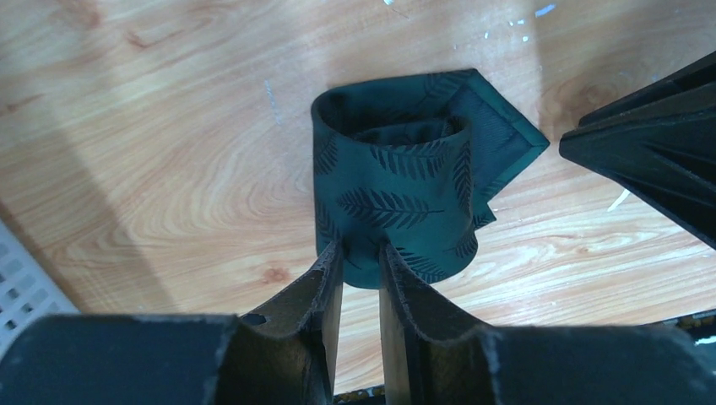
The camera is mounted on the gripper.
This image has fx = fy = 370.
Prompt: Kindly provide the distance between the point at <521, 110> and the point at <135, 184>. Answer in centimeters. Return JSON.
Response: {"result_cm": 20.7}

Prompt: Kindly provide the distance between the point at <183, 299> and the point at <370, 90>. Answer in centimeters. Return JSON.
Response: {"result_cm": 17.6}

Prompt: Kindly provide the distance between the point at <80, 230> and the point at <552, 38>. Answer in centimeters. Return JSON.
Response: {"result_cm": 27.2}

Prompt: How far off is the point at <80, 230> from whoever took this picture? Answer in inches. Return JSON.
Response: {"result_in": 8.3}

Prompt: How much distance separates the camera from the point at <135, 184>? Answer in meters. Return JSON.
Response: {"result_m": 0.198}

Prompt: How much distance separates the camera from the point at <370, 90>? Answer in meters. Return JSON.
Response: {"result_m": 0.173}

